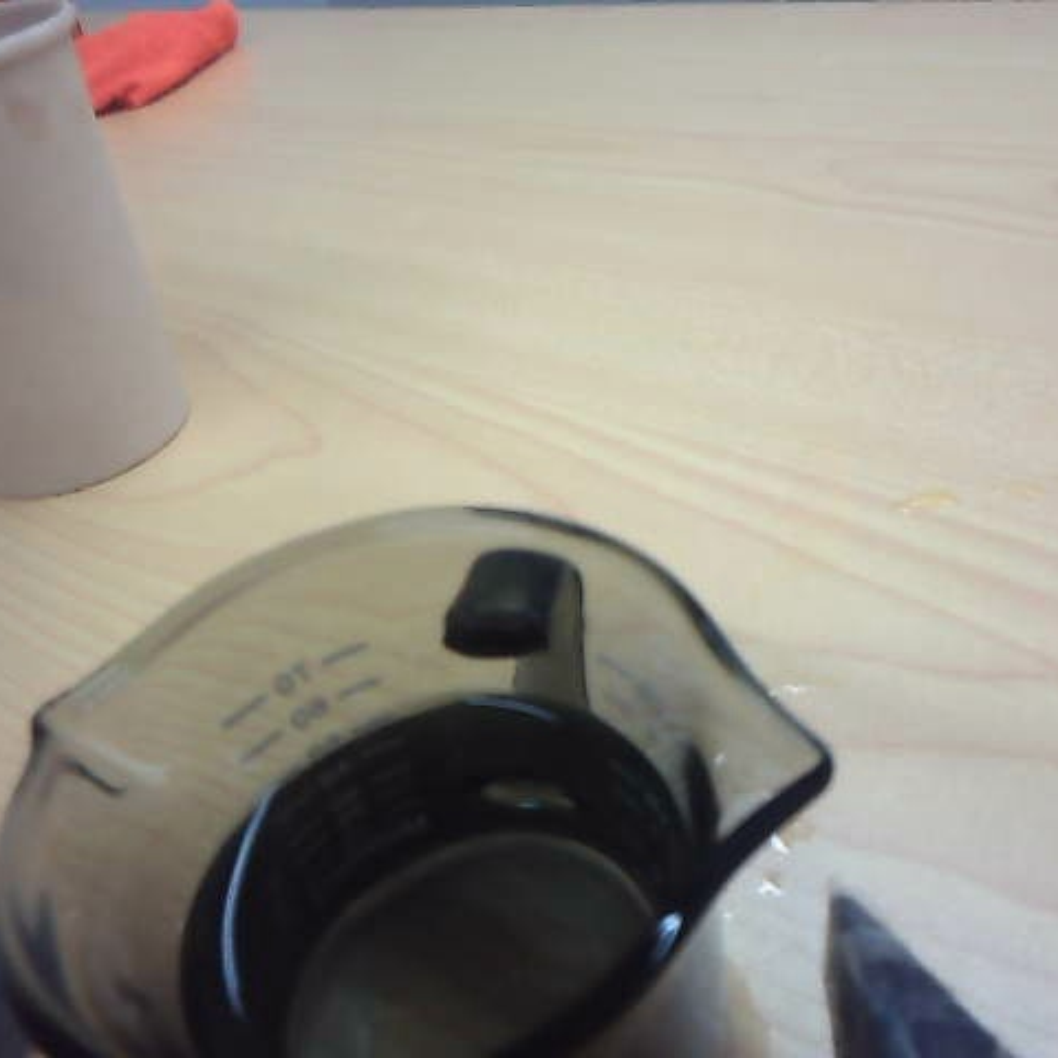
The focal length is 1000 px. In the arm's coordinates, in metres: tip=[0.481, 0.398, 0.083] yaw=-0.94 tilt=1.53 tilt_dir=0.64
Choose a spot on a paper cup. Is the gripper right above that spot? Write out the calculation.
Paper cup: at (9, 298)
Where the gripper would land: below the picture
Offset right in the picture ≈ -0.097 m
Offset up in the picture ≈ 0.134 m
Picture right, in the arm's axes = (cos(yaw), sin(yaw)) = (cos(-0.94), sin(-0.94)) = (0.590, -0.808)
Picture up, in the arm's axes = (-sin(yaw), cos(yaw)) = (0.808, 0.590)
Move = offset right * picture right + offset up * picture up = -0.097 * (0.590, -0.808) + 0.134 * (0.808, 0.590) = (0.051, 0.157) m
New position = tip + move = (0.481, 0.398) + (0.051, 0.157) = (0.532, 0.555) m
Distance to move = sqrt(0.051^2 + 0.157^2) = 0.165 m
Lined up (within 0.02 m)? 0.165 >= 0.02, so no
